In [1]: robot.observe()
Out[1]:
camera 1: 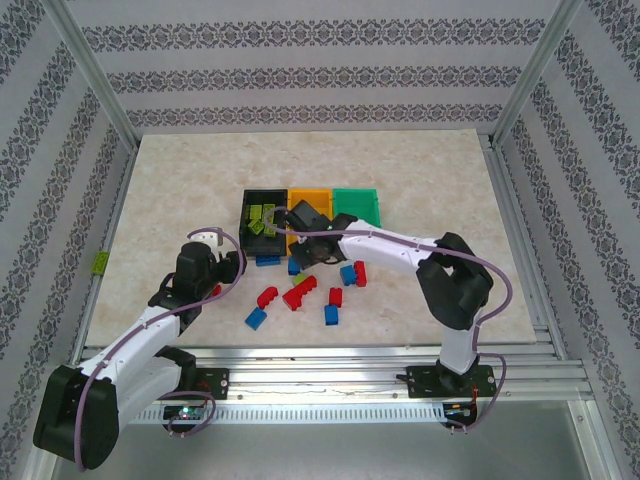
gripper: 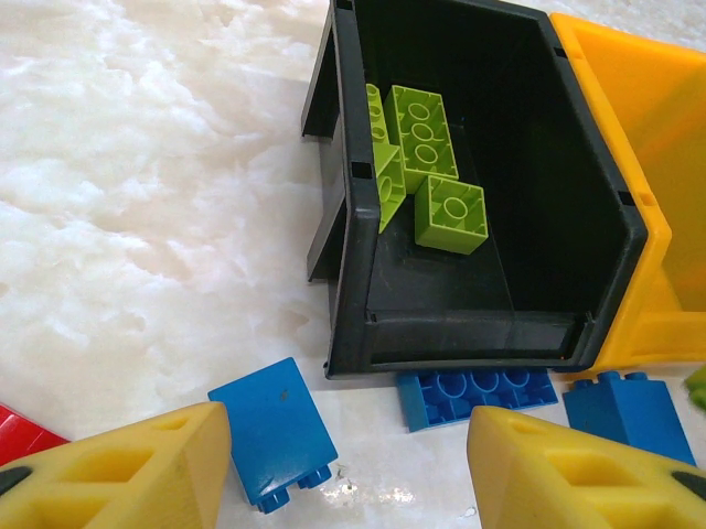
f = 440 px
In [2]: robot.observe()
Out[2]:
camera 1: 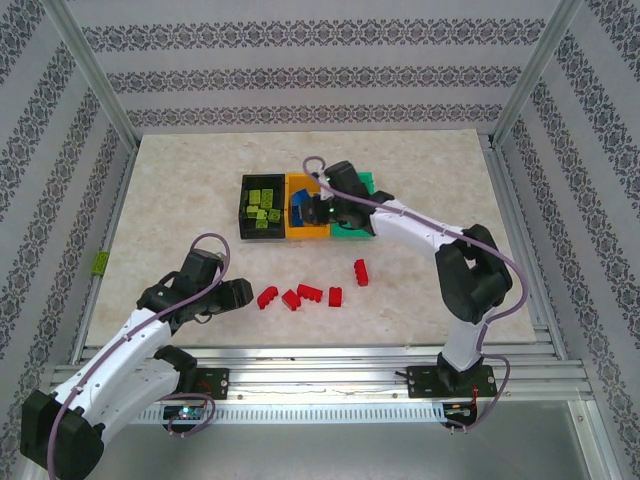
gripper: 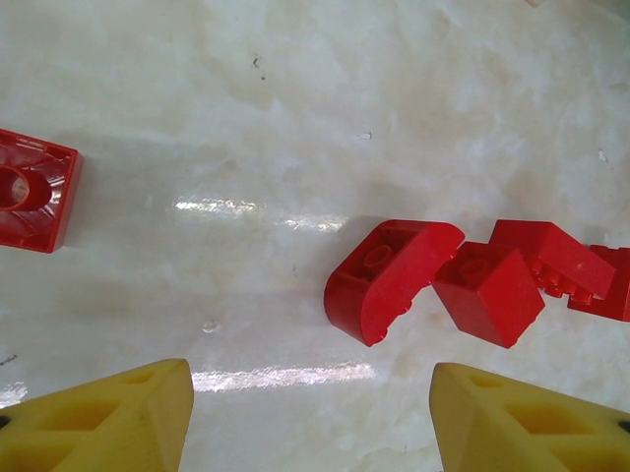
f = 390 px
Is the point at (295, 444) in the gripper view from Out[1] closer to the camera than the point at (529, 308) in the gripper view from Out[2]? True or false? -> True.
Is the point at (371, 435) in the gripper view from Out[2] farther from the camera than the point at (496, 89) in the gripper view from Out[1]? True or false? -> False.
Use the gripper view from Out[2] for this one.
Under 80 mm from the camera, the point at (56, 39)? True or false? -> False.
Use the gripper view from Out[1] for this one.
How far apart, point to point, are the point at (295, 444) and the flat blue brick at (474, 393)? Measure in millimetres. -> 83 mm.
